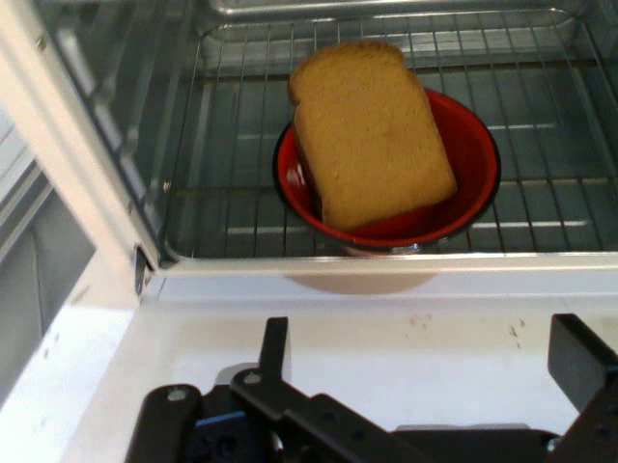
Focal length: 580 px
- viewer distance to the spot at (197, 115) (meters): 0.552
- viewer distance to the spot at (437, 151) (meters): 0.434
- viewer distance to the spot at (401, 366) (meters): 0.441
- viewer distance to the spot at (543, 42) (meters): 0.579
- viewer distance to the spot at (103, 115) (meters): 0.360
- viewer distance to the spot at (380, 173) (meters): 0.426
